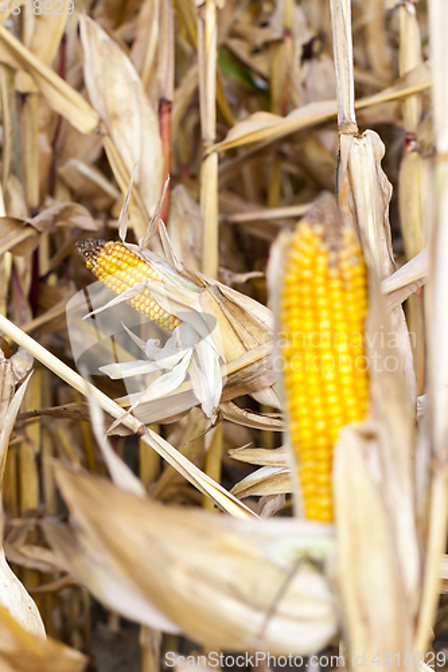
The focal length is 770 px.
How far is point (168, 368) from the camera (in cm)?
58.2
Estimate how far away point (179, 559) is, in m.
0.381
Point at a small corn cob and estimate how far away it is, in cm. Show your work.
Position in the image: (323, 350)
Opposite edges: (318, 519), (326, 223)
Apparent size = sqrt((326 - 318)**2 + (519 - 223)**2) = 296 px
Real size ~ 15.9 cm
Distance from the camera = focal length * real size / apparent size = 770 * 15.9 / 296 = 41.4 cm
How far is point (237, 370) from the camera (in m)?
0.595
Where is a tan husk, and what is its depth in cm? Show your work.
Position in the image: (211, 569)
Opposite edges: (61, 488), (335, 622)
Apparent size = sqrt((335 - 61)**2 + (622 - 488)**2) = 305 px
Real size ~ 15.2 cm
Distance from the camera = focal length * real size / apparent size = 770 * 15.2 / 305 = 38.4 cm
